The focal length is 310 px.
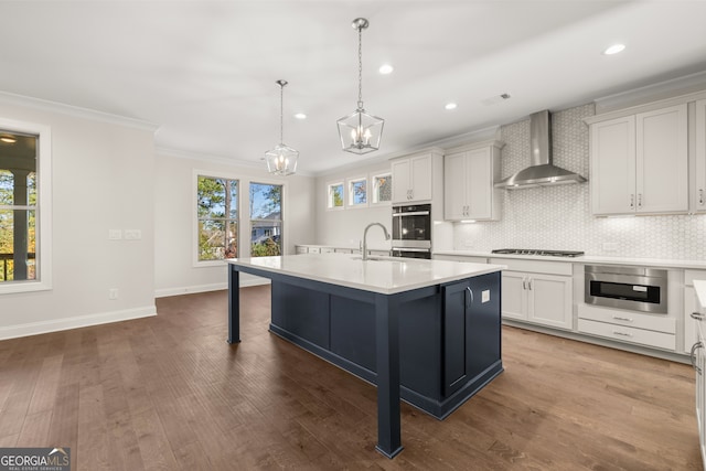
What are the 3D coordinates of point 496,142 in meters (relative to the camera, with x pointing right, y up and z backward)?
(2.03, 1.30, -4.42)

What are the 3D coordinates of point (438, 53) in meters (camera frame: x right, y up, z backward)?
(0.73, 1.56, -2.69)

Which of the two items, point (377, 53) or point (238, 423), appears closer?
point (238, 423)

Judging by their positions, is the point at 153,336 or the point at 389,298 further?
the point at 153,336

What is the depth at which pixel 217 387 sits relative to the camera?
2.37 m

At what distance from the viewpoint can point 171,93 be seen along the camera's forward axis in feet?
11.3

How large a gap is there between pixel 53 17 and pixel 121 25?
1.43ft

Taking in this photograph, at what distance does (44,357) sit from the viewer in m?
2.94

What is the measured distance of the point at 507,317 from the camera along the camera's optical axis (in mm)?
3861

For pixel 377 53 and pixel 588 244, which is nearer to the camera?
pixel 377 53

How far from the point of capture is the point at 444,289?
1.98 m

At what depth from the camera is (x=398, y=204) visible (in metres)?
5.36

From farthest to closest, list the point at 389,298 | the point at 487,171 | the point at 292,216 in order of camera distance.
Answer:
1. the point at 292,216
2. the point at 487,171
3. the point at 389,298

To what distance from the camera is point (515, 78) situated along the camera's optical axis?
3125 mm

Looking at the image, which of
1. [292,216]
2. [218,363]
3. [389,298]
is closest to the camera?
[389,298]

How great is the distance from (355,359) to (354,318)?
1.11 ft

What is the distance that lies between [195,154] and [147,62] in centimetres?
342

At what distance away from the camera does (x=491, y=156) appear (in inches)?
173

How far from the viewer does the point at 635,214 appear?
129 inches

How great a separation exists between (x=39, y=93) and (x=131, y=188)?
4.32 ft

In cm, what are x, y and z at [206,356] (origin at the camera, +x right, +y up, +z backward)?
(-138, -115, -297)

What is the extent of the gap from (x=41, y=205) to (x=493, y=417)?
200 inches

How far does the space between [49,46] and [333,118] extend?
9.19 feet
